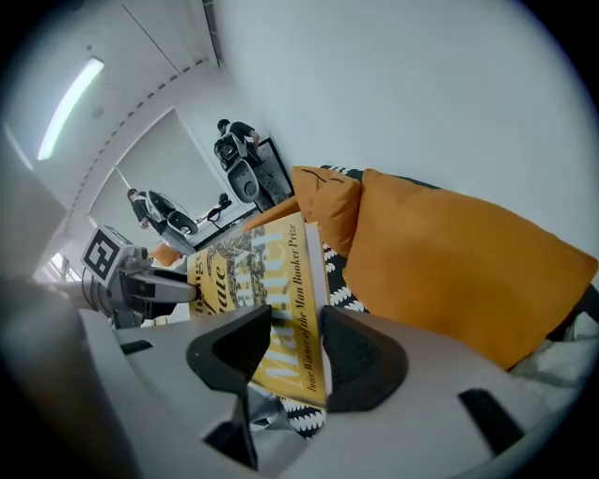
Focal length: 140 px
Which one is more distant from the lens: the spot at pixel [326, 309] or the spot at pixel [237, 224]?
spot at pixel [237, 224]
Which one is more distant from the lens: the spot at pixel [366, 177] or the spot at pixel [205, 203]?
spot at pixel [205, 203]
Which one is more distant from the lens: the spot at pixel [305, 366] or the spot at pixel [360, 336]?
spot at pixel [305, 366]
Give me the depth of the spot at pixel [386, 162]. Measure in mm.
381
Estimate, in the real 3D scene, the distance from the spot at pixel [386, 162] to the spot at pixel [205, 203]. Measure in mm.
3056
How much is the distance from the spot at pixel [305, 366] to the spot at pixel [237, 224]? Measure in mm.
3000
